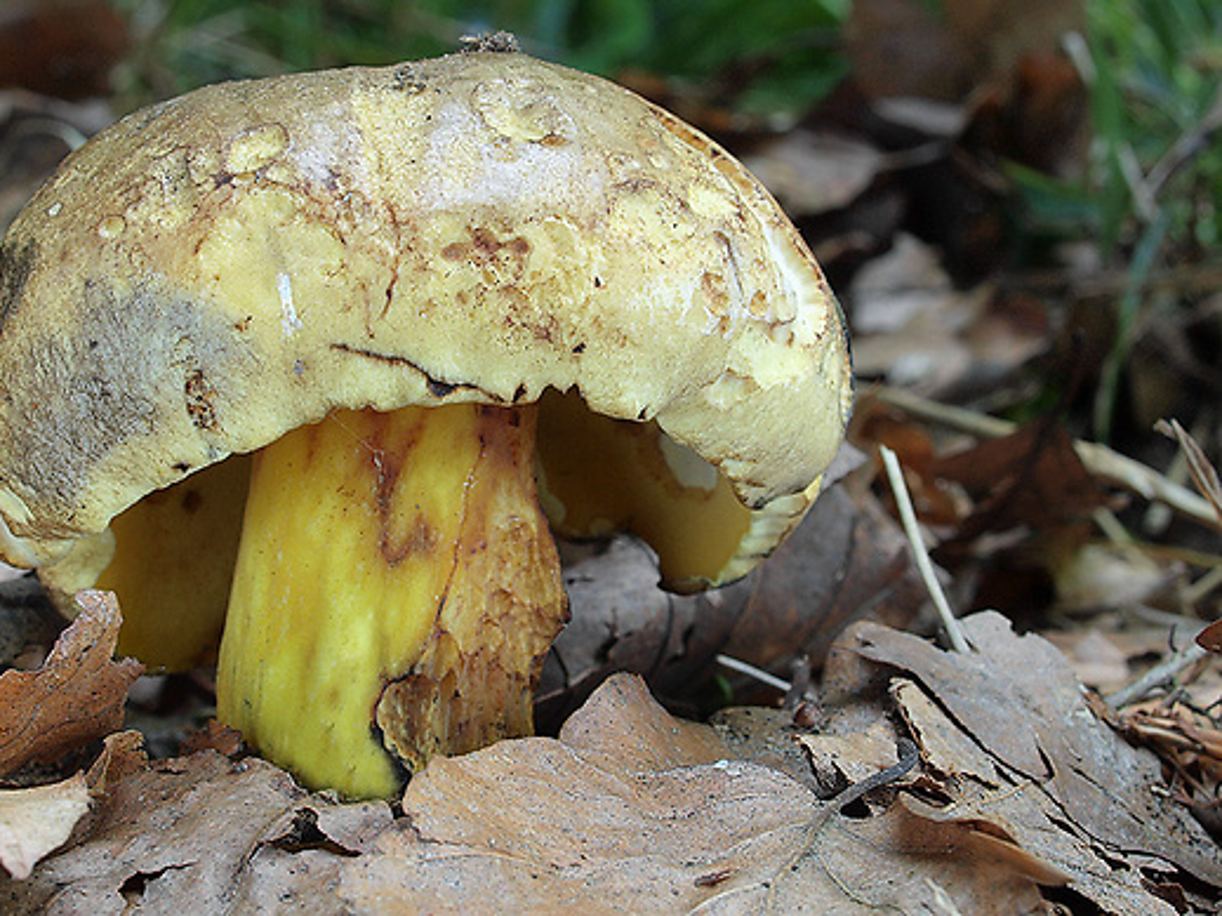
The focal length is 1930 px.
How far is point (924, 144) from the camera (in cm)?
38.9
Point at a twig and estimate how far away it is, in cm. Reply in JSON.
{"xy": [1084, 450], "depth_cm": 28.6}
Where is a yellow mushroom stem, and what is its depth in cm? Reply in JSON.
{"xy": [389, 592], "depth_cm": 20.5}
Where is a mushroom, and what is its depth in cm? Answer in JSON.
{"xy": [389, 389], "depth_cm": 18.3}
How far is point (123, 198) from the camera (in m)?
0.191
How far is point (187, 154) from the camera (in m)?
0.191
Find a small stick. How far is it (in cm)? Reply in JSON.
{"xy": [921, 552], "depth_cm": 23.4}
